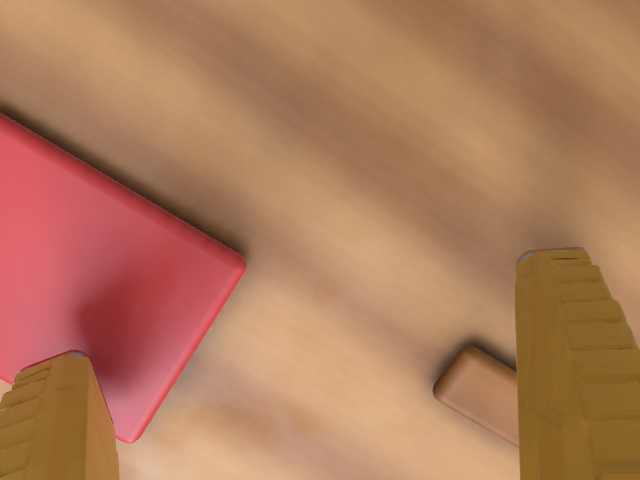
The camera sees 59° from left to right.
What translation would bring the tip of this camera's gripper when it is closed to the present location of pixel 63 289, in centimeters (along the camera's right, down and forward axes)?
(-7.4, -1.5, 0.4)

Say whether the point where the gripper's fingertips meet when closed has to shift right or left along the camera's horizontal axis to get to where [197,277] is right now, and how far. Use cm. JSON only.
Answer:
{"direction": "left", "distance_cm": 3.4}

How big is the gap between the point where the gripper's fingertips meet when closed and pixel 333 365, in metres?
0.026

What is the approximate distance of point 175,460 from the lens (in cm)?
19.4

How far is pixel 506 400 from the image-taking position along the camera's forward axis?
184 millimetres

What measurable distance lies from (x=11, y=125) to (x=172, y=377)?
0.288 feet

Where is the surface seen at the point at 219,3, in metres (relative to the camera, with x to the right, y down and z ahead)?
(-0.028, -0.066, 0.159)

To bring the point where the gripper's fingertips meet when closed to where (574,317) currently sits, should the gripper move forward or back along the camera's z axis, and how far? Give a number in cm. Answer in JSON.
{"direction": "back", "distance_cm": 5.2}

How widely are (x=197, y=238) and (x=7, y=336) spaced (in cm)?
6.6

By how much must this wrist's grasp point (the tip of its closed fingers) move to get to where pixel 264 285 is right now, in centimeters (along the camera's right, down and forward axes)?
(-1.5, -1.6, 1.4)

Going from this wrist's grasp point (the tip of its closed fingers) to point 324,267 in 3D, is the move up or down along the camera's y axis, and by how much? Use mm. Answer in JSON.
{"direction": "up", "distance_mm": 22}

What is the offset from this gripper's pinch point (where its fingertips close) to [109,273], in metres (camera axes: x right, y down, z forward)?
(-0.060, -0.020, 0.003)

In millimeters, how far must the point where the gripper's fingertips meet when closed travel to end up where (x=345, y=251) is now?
31

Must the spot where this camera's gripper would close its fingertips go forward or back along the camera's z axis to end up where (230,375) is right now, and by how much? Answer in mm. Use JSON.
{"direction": "forward", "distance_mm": 22}

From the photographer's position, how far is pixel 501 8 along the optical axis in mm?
162

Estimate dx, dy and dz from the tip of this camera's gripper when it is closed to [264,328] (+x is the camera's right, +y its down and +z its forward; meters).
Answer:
(-0.015, -0.002, 0.018)

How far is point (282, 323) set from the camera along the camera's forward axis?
18.3cm

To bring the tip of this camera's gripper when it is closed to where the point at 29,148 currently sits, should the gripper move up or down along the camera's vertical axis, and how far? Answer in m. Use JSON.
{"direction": "up", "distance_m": 0.056}

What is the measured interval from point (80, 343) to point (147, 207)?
0.158ft

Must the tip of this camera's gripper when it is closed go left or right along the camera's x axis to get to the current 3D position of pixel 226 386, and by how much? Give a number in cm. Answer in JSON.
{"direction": "left", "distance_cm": 2.8}
